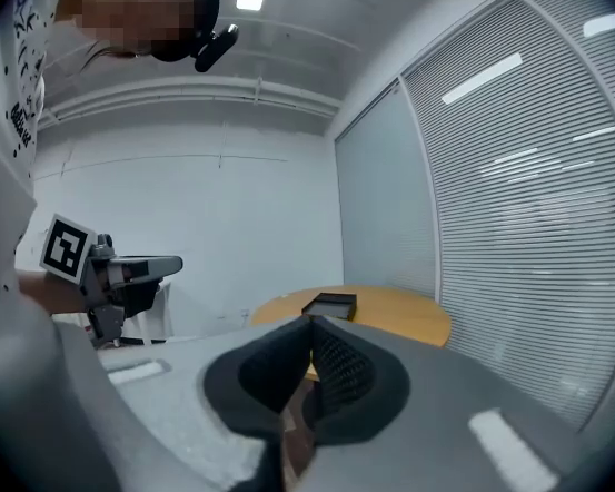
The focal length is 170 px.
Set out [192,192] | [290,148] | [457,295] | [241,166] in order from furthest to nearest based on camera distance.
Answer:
[290,148], [241,166], [192,192], [457,295]

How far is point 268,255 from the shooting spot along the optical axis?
1.909m

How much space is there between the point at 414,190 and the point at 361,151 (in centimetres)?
75.6

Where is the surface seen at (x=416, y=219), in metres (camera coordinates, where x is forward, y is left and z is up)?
(1.025, -0.754, 0.173)

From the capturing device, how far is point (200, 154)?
163.5 cm

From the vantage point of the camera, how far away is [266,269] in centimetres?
189.6

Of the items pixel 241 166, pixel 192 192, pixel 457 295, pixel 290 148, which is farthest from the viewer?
pixel 290 148

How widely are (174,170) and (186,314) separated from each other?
1.619m

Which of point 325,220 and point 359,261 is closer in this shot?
point 359,261

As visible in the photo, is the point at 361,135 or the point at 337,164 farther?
the point at 337,164

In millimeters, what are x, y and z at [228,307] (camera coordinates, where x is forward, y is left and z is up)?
(1743, 879, -696)

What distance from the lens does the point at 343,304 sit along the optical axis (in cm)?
80.8

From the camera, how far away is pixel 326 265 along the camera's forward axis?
84.20 inches

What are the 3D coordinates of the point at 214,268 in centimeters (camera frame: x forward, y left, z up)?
(170.1, 101.4, -25.8)

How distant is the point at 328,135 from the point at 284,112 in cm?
73.9

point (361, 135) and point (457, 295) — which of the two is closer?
point (457, 295)

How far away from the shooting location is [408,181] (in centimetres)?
104.8

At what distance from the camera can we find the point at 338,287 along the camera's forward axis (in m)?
1.322

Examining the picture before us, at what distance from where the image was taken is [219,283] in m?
1.719

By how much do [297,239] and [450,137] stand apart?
1.752 meters

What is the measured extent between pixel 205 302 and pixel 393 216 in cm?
203.6

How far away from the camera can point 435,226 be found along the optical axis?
888mm

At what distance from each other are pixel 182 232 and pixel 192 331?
110.0cm
